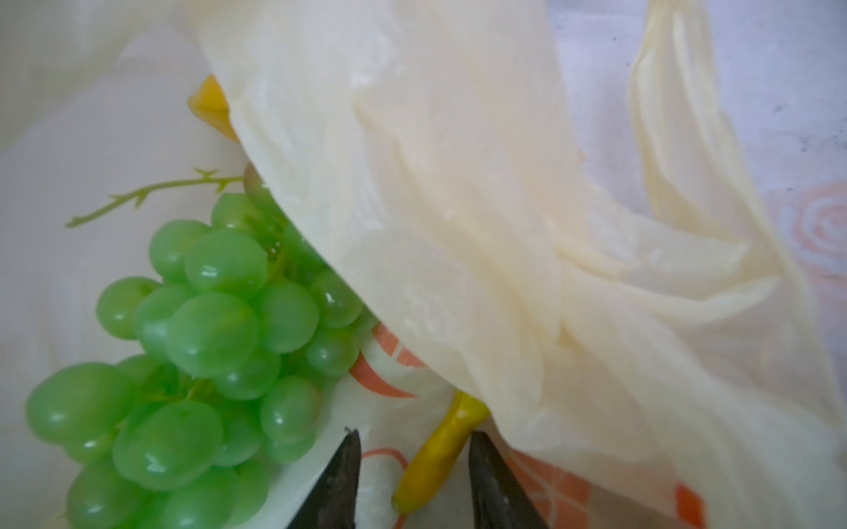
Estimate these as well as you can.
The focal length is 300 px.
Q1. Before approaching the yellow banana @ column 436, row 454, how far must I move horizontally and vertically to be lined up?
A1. 0.3 in to the right, then 0.2 in down

